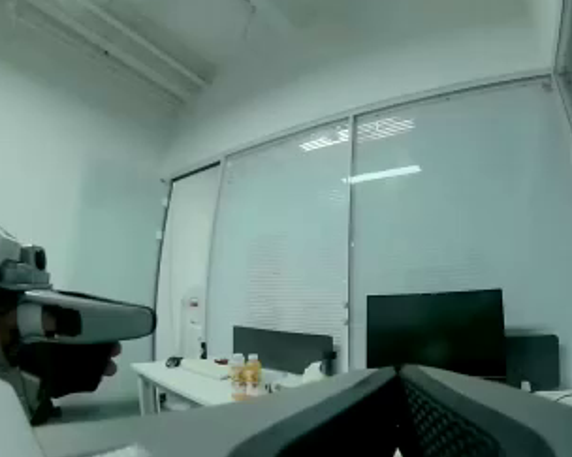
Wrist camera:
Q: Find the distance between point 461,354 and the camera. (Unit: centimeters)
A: About 87.2 centimeters
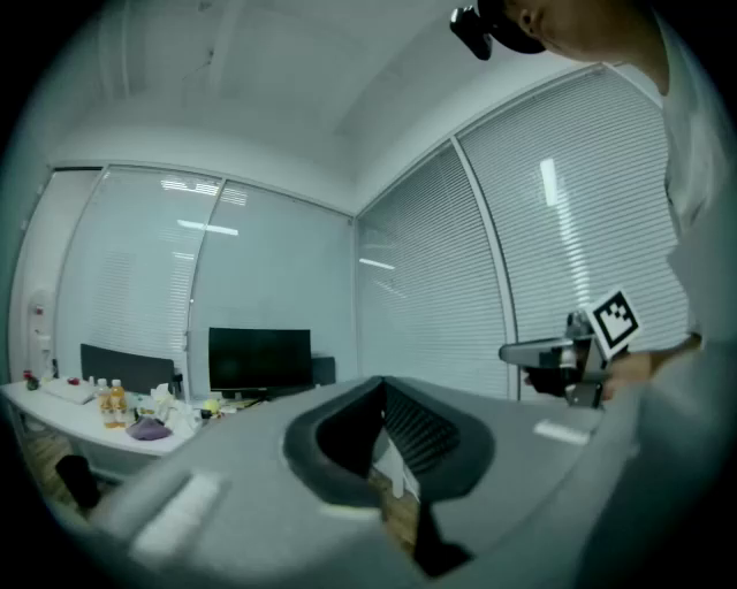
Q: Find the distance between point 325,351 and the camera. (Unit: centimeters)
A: About 127.6 centimeters
